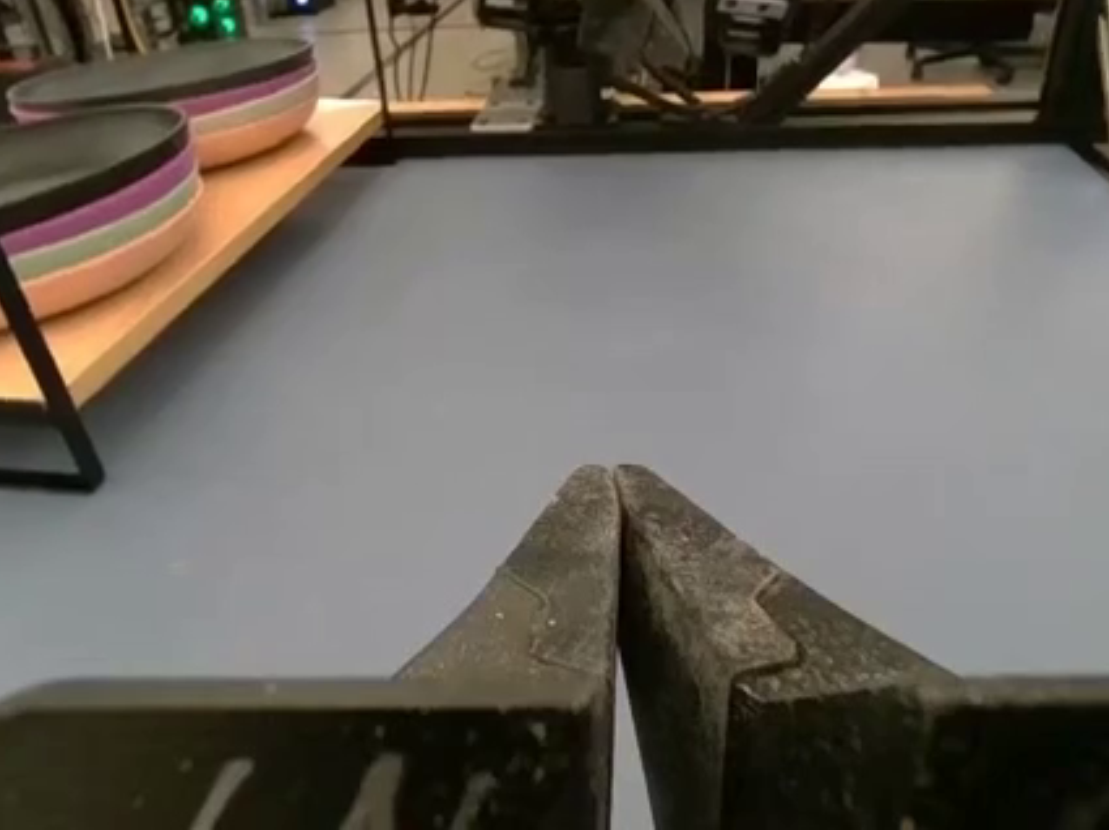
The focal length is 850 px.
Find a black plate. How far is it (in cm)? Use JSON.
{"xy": [194, 71], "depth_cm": 52.8}
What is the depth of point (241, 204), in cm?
48.4
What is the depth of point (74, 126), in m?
0.467
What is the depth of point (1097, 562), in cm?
27.6
